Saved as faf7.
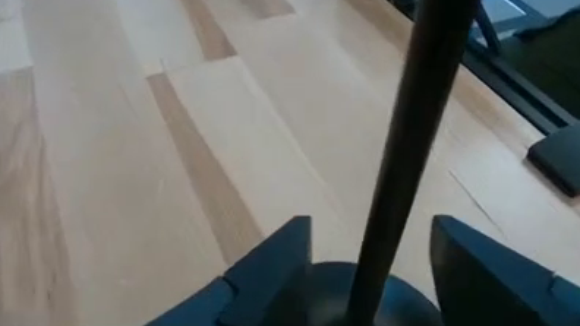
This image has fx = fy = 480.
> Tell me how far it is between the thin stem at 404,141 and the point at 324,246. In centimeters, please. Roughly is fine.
11 cm.
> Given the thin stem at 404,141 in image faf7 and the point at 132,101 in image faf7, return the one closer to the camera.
The thin stem at 404,141 in image faf7.
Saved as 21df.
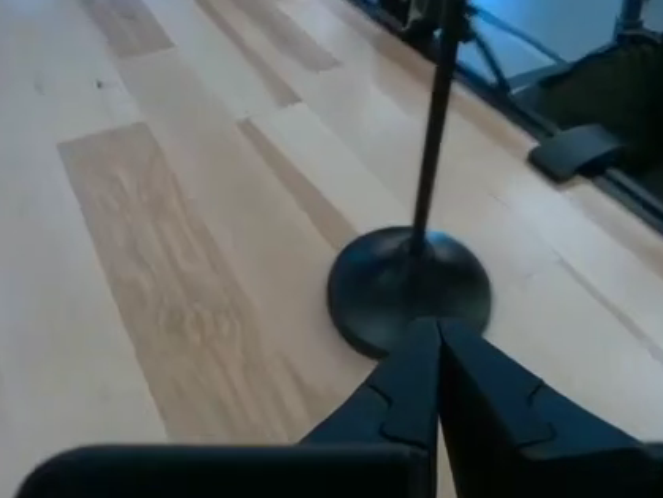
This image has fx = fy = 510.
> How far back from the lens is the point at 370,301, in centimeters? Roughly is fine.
22 cm.
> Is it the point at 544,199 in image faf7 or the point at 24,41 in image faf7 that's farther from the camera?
The point at 24,41 in image faf7.
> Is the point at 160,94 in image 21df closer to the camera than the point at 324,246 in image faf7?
No.
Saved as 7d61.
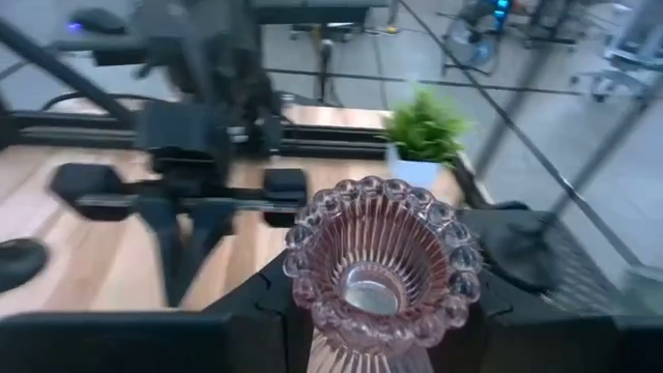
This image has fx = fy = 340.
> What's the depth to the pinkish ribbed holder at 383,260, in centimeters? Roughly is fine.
9 cm.
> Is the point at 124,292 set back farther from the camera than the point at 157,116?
Yes.
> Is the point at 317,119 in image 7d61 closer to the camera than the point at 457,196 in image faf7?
No.
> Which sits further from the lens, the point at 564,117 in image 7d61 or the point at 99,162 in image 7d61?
The point at 564,117 in image 7d61.
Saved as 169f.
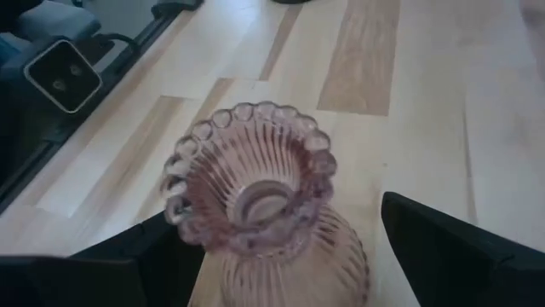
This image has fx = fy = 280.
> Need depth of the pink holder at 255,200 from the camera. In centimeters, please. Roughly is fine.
8 cm.
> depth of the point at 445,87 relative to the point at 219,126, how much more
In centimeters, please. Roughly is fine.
11 cm.
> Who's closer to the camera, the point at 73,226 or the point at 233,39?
The point at 73,226.
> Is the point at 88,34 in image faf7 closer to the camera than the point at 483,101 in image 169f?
No.
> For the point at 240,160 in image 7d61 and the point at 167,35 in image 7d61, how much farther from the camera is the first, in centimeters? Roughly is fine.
30 cm.
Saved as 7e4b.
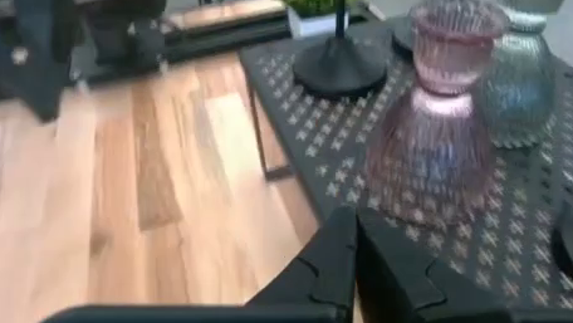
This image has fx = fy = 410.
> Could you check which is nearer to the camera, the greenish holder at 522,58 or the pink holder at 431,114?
The pink holder.
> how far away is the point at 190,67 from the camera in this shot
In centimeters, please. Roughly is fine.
58 cm.
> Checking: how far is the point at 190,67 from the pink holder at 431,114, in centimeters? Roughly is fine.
46 cm.
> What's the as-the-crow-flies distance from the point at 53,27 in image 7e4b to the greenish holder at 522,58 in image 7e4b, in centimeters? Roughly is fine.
26 cm.
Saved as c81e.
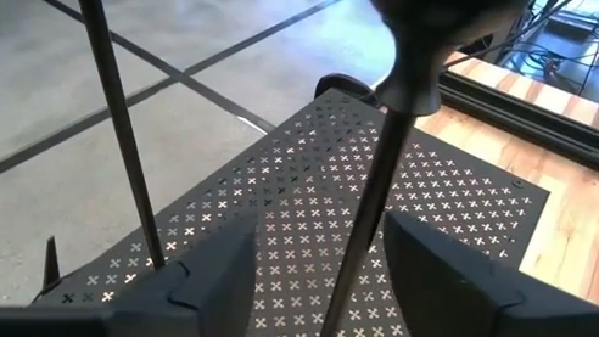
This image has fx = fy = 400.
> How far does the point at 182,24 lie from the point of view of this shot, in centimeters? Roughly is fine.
268 cm.
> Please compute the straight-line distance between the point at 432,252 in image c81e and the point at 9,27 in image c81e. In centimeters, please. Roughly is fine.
331 cm.
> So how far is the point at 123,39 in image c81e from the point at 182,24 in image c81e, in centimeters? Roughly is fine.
41 cm.
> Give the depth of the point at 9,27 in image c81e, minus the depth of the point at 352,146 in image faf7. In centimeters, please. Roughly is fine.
235 cm.
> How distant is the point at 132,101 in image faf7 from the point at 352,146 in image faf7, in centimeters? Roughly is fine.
10 cm.
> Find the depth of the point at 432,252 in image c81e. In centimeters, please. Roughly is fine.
8 cm.
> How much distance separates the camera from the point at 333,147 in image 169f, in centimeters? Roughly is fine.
16 cm.
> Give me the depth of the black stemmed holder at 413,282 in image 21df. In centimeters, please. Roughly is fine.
22 cm.
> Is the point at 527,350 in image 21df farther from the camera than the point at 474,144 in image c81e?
No.
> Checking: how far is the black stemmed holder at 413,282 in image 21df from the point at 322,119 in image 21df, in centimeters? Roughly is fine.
14 cm.
